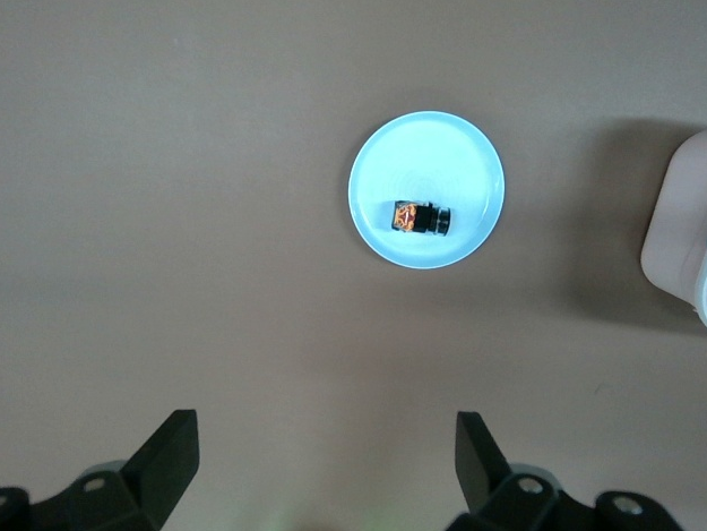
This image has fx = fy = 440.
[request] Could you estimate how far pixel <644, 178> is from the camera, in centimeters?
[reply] 53.3 centimeters
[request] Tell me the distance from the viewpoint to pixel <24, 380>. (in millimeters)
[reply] 601 millimeters
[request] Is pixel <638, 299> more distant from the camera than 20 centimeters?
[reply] yes
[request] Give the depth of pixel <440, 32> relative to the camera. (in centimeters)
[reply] 49.7 centimeters
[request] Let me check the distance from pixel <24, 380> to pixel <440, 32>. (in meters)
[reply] 0.707 meters
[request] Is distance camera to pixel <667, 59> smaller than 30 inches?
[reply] yes
